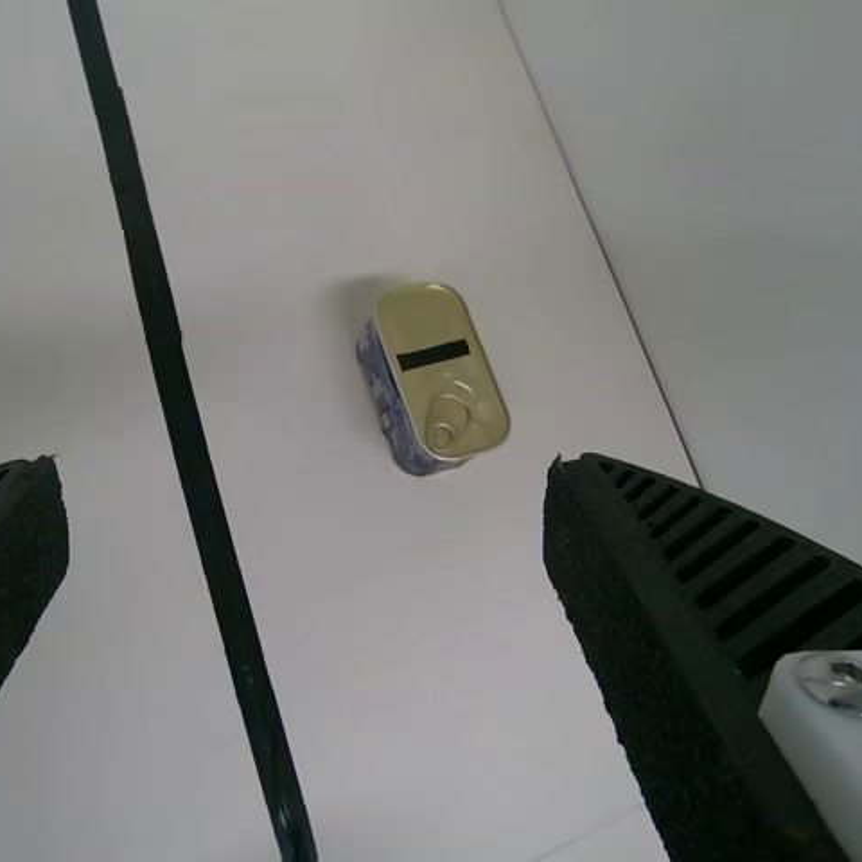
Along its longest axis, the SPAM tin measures 10.2 cm.
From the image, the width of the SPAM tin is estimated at 6.5 cm.
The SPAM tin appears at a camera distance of 37.4 cm.
